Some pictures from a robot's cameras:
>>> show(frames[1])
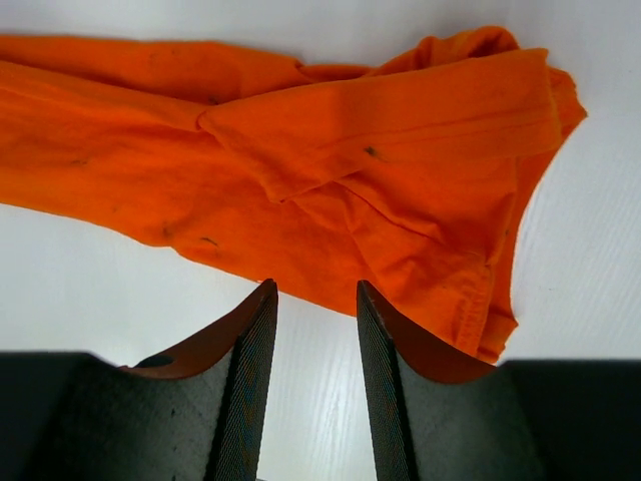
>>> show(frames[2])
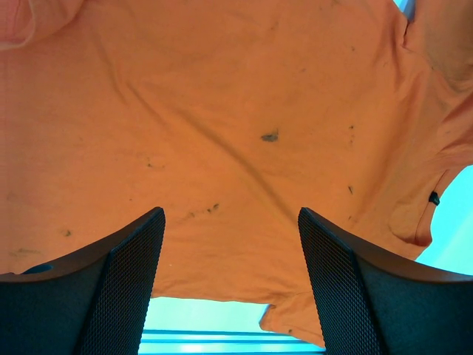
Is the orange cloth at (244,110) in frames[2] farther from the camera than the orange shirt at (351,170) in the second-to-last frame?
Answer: Yes
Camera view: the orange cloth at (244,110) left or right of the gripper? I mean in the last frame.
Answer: right
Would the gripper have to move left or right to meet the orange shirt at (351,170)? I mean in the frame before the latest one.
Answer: right
